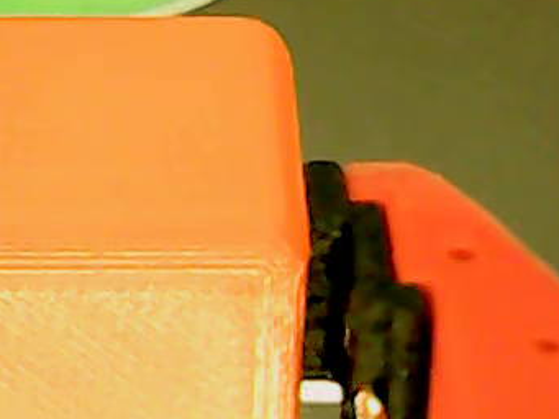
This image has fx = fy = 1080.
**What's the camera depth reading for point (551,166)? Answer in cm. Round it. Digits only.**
16

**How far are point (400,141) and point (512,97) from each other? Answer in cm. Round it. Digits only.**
2

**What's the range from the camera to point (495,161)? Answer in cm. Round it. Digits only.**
16

